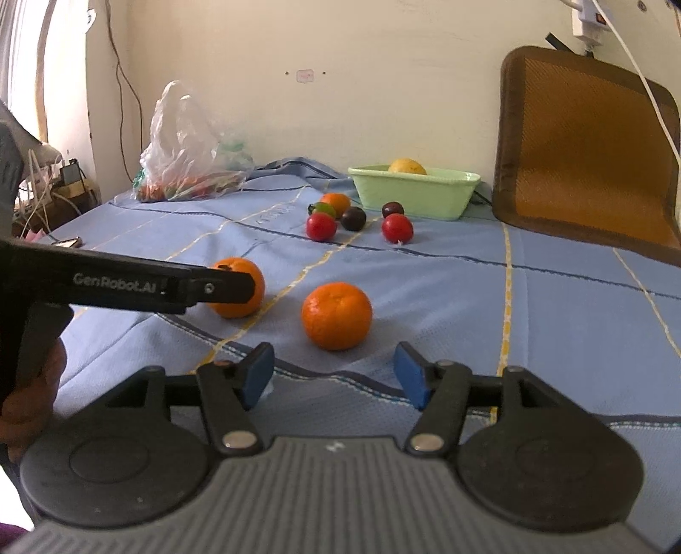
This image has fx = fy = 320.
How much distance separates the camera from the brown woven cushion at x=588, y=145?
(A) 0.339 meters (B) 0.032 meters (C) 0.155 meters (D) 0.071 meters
A
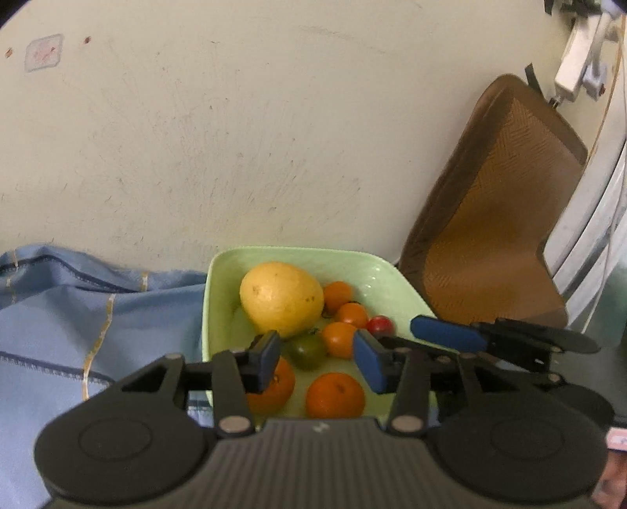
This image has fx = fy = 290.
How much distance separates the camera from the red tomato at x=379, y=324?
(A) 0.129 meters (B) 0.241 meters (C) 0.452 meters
B
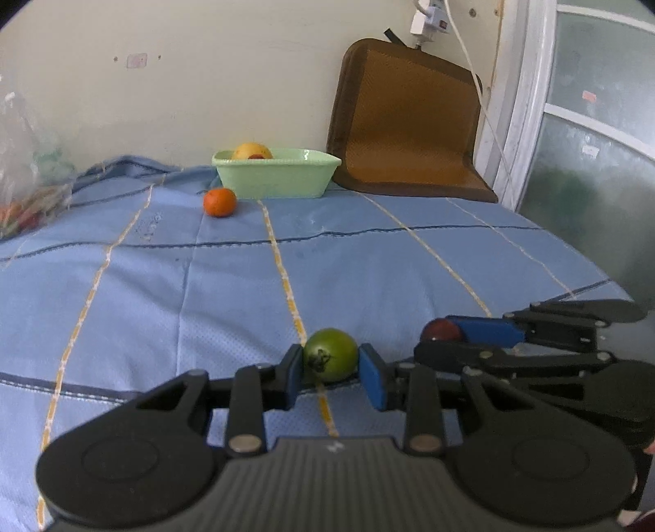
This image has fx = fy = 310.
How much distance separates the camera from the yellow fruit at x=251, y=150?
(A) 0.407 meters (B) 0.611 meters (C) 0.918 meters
A
